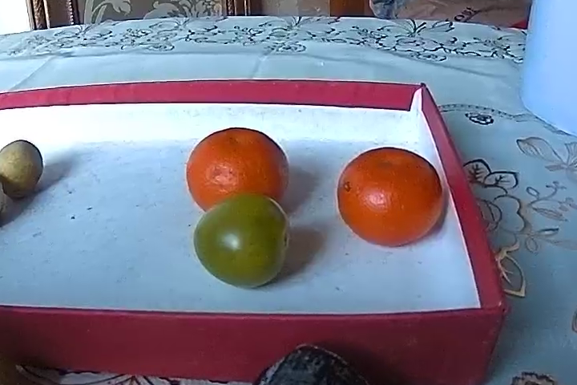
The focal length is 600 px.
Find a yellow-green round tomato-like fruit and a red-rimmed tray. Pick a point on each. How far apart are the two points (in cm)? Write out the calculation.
Yellow-green round tomato-like fruit: pixel (243, 234), depth ≈ 20.4 cm
Red-rimmed tray: pixel (87, 277), depth ≈ 23.0 cm
Gap across the image ≈ 6.6 cm
Depth gap = 23.0 - 20.4 = 2.6 cm
Straight-line distance = sqrt(gap across the image^2 + depth gap^2) = sqrt(6.6^2 + 2.6^2) = 7.1 cm
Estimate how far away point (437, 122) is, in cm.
27.3
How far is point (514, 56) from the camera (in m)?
0.49
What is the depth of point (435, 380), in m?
0.18
